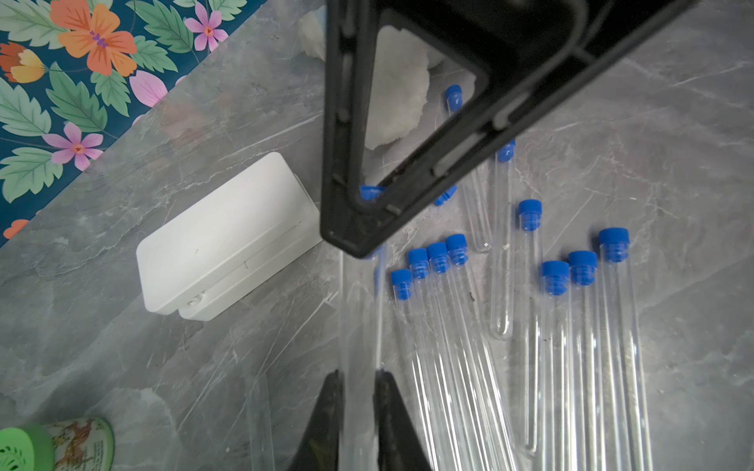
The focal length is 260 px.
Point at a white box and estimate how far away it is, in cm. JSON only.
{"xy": [249, 228], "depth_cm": 19.8}
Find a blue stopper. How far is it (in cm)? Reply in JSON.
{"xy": [613, 238], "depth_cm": 18.3}
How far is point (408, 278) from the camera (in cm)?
20.4
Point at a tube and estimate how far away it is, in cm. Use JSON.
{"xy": [632, 445], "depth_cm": 15.2}
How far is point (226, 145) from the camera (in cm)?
31.7
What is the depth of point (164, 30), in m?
0.37
